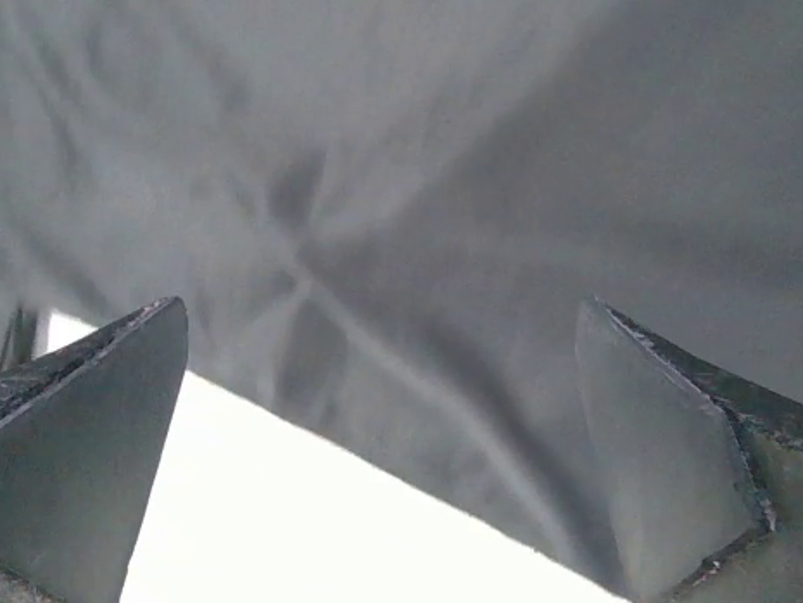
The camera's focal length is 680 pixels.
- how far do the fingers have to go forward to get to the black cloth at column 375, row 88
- 97 millimetres
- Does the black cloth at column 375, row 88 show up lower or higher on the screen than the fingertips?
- higher
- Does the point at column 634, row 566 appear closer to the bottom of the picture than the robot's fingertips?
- yes
